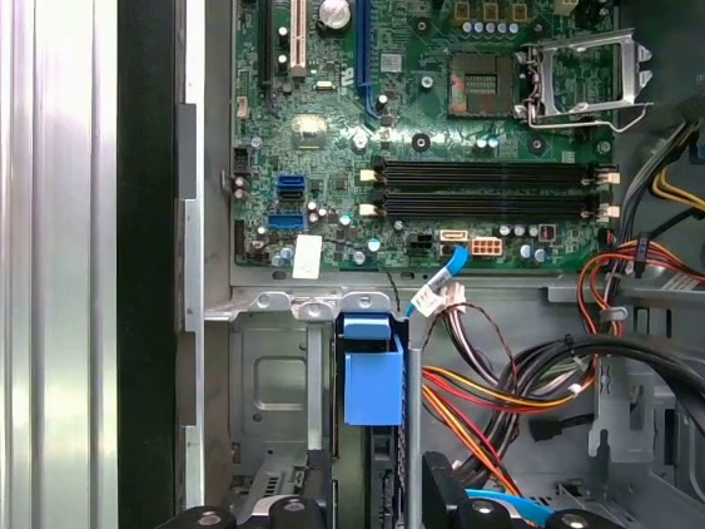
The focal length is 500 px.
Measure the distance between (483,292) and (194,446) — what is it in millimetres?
219

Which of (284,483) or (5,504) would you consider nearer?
(284,483)

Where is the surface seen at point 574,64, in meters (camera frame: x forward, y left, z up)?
(0.320, -0.141, 0.127)

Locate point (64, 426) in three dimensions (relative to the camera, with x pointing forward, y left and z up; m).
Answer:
(0.327, 0.196, -0.110)

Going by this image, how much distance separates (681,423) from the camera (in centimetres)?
31.4

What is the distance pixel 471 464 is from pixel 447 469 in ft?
0.461

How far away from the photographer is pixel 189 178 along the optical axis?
16.5cm

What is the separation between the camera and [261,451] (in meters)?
0.325

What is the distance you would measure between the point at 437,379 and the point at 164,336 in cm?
16.2

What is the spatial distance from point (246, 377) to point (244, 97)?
0.594 feet

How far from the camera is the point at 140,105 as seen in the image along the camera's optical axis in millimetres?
160

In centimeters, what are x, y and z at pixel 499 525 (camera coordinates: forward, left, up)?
(10.0, -3.0, -5.4)

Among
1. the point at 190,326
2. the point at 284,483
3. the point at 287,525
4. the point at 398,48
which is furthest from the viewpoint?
the point at 398,48

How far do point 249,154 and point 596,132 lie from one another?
222 mm

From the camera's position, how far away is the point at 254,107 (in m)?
0.316

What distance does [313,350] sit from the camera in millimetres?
180

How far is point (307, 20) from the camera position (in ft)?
1.035

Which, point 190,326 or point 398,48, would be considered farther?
point 398,48

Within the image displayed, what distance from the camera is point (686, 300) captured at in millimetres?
247

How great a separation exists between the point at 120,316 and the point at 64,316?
210 millimetres

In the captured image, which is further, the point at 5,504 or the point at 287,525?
the point at 5,504

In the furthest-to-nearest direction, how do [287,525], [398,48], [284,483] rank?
[398,48] → [284,483] → [287,525]

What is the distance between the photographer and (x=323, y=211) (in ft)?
1.008
